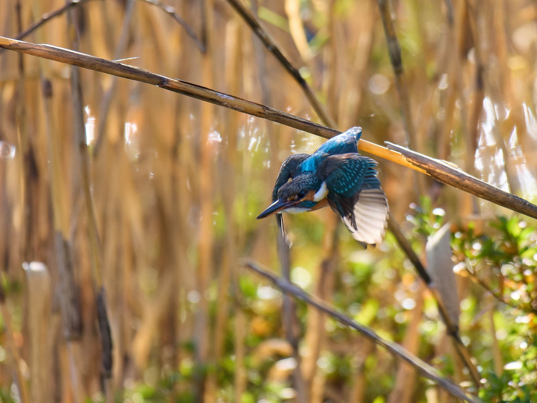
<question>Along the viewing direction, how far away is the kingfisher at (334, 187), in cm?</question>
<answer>Approximately 51.2 cm.</answer>
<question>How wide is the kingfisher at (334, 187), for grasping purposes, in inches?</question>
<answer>3.0 in or so.</answer>
